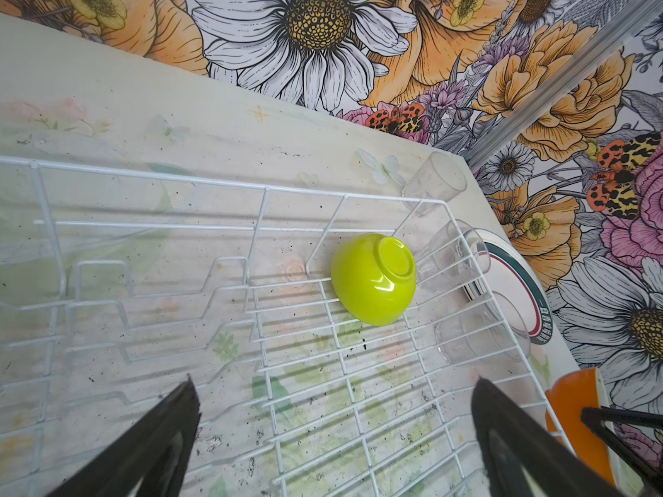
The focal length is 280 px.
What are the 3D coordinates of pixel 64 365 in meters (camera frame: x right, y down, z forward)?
(-0.201, 0.083, 0.218)

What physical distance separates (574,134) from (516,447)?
78.9 centimetres

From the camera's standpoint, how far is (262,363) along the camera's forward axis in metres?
0.283

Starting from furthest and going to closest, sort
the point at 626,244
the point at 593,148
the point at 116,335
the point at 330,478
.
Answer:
the point at 593,148
the point at 626,244
the point at 330,478
the point at 116,335

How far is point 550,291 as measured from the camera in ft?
2.145

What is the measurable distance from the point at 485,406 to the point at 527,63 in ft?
2.440

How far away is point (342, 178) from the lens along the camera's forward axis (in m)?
0.477

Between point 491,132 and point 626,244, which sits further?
point 491,132

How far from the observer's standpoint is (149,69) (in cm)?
38.8

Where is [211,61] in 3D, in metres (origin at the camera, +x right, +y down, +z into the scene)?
(-0.190, -0.277, 0.438)

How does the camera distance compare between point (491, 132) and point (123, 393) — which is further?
point (491, 132)

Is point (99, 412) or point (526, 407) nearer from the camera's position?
point (99, 412)

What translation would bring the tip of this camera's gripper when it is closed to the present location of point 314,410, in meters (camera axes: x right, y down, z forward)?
(-0.018, 0.103, 0.189)

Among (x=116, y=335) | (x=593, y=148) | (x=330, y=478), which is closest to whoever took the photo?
(x=116, y=335)

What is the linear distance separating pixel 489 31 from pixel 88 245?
0.682 metres

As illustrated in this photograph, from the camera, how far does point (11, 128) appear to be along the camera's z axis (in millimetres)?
274

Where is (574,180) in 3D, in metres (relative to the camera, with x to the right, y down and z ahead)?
(0.549, -0.143, 0.613)

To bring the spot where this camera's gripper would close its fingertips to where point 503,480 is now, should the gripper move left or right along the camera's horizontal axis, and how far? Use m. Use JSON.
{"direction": "right", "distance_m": 0.049}

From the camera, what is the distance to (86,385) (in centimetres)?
21.8

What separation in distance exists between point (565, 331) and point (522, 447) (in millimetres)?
748

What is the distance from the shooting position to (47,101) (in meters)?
0.302

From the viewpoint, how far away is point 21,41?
0.319 m

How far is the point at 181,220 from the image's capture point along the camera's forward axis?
1.020 feet

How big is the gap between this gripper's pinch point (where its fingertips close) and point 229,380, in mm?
203

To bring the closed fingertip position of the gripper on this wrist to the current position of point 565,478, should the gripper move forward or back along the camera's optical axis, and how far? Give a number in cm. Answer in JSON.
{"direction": "back", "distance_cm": 3.5}

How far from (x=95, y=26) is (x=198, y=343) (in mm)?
422

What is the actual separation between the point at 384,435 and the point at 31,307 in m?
0.327
